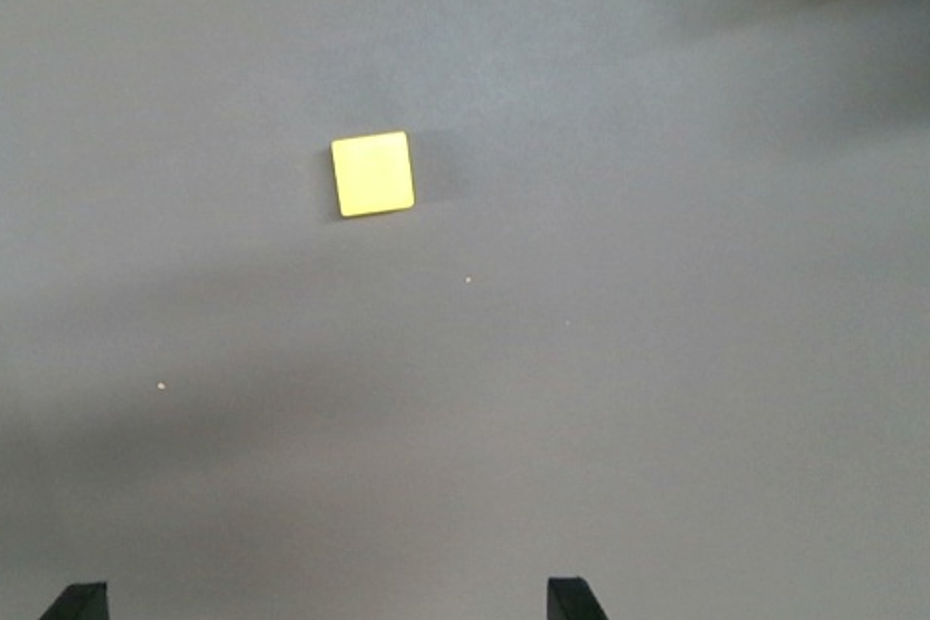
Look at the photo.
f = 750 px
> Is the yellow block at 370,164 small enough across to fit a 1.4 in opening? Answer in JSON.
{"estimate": false}
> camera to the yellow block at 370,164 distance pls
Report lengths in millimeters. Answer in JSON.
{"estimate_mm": 495}
